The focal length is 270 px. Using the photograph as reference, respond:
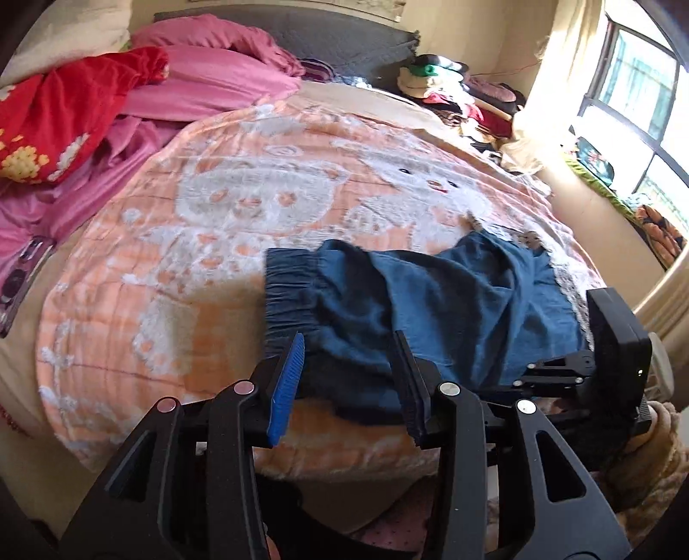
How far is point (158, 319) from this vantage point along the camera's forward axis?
17.6 cm

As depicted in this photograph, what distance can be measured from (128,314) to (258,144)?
413 millimetres

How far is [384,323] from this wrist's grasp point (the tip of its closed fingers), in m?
0.058

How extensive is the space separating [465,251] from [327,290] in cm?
20.4

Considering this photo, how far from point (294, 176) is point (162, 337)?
279 mm

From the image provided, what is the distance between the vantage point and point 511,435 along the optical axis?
2.30 inches

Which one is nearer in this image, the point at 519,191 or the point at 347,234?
the point at 347,234

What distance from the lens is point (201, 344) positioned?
17.9 cm

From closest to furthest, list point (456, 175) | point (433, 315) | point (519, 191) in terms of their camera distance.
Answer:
point (433, 315) → point (456, 175) → point (519, 191)

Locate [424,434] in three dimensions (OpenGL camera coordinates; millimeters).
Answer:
(23, -46, -64)

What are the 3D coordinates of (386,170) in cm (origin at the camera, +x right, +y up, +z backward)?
(7.8, 18.8, -44.9)

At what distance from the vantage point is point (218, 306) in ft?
0.653

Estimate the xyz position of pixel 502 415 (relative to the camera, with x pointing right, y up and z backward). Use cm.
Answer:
(5.3, -4.7, -6.8)

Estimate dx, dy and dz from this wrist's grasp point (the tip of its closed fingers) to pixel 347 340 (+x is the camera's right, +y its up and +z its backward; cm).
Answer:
(0.3, -0.8, -3.6)

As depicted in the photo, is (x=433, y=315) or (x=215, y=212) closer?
(x=433, y=315)

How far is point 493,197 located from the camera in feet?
1.761

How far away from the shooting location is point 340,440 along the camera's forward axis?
0.576 feet

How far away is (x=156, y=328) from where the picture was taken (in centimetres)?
17.1

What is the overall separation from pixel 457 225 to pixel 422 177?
0.508 feet

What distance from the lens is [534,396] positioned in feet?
0.554

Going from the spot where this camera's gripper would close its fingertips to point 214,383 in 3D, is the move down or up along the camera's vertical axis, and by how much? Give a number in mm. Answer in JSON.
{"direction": "down", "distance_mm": 45}

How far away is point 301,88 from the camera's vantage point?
1.077m

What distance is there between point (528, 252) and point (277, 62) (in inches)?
36.88

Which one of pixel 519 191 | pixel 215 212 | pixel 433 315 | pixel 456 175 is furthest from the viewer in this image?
pixel 519 191

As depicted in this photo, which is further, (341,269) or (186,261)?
(186,261)

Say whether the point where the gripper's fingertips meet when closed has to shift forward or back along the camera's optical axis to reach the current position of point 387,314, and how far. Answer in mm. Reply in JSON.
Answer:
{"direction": "forward", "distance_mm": 54}

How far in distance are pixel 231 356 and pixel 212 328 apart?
28 mm
